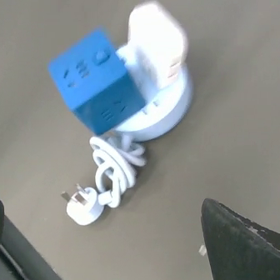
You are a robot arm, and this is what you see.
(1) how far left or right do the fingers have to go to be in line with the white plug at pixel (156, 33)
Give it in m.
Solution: 0.044 m right
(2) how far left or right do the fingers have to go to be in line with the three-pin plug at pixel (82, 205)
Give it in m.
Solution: 0.024 m left
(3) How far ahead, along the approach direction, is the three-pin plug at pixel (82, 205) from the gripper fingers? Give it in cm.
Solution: approx. 9.5 cm
